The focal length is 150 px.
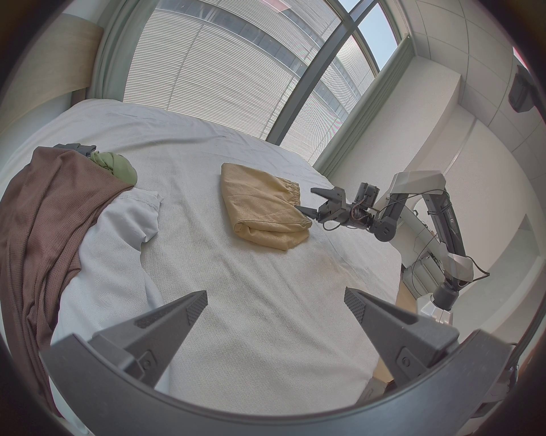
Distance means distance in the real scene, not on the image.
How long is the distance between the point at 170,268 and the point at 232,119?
1289 millimetres

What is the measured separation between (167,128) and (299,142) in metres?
1.37

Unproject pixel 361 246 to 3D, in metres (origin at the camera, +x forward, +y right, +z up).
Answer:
(0.567, 0.379, -0.121)

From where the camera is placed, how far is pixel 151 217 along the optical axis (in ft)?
0.61

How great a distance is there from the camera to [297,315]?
0.725 feet

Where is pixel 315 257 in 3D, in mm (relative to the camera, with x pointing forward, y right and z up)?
(366, 109, -102)

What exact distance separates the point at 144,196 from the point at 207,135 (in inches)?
22.16

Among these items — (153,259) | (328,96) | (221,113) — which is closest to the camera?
(153,259)

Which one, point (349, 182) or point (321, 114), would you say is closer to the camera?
point (321, 114)

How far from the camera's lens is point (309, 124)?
54.88 inches

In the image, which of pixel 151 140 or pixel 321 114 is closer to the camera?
pixel 151 140

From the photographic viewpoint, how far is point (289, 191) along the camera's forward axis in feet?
1.42

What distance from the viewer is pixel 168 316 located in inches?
2.01

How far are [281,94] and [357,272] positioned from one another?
1497mm

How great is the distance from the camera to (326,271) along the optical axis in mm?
346

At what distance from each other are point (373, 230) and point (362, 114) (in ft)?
6.27

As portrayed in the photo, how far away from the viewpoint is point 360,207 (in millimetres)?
363

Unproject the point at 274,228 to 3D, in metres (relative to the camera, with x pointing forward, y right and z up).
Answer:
(0.316, 0.003, -0.022)

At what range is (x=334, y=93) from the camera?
1.21m

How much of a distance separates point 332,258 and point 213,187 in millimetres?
381

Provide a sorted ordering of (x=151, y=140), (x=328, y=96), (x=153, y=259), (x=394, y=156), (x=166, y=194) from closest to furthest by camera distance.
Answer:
(x=153, y=259), (x=166, y=194), (x=151, y=140), (x=328, y=96), (x=394, y=156)

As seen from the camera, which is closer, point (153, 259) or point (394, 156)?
point (153, 259)

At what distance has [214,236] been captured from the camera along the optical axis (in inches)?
10.07
